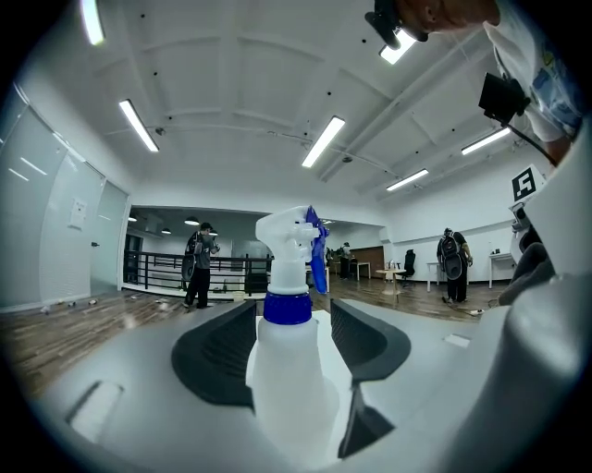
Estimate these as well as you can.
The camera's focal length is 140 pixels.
For this image, determine the depth of point x=261, y=163. I need it in m. Return JSON.
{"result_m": 3.55}
For this image, determine the depth of point x=300, y=147. I need it in m. Return JSON.
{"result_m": 3.00}
For this image, determine the depth of point x=200, y=290. I need it in m. Return JSON.
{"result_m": 2.19}
For this image, determine the depth of point x=312, y=169. I need it in m. Return JSON.
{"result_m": 3.78}
For this image, determine the depth of point x=374, y=127. I need it in m. Return JSON.
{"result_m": 2.15}
